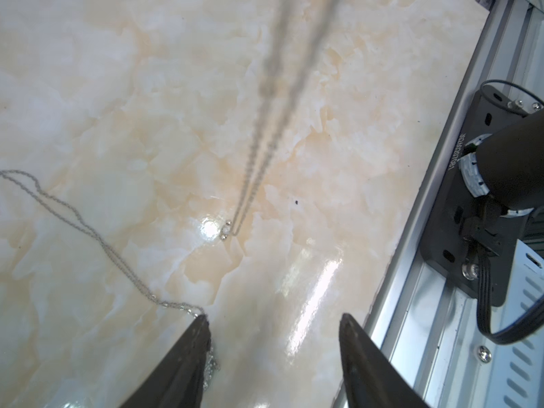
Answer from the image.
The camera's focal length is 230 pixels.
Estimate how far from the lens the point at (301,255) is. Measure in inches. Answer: 6.2 inches.
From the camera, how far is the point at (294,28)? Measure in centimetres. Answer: 21.2 centimetres.
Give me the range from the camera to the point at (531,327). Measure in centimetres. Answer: 12.2 centimetres.
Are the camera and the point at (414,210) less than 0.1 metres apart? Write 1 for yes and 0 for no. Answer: 0
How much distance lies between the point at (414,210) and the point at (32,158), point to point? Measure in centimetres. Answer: 26.9 centimetres.
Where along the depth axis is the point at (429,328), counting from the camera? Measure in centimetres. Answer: 16.3 centimetres.
